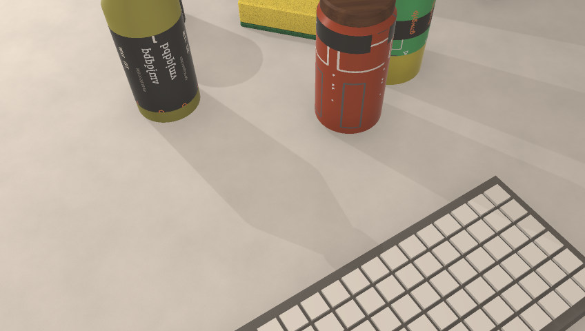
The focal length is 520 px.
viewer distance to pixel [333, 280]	40.9 centimeters
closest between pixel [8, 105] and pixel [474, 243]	pixel [474, 243]
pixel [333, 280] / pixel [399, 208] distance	9.9 centimeters
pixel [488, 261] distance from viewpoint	41.2 centimeters
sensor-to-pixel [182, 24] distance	47.7 centimeters
